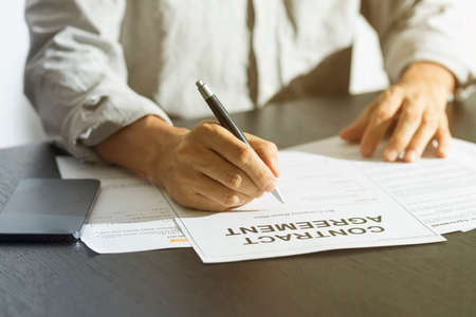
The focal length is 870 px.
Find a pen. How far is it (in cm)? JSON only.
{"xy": [226, 120], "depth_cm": 75.0}
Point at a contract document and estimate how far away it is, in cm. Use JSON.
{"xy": [306, 216], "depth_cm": 72.3}
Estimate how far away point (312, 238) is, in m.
0.685
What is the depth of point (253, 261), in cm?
65.6
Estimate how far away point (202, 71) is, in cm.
112.3
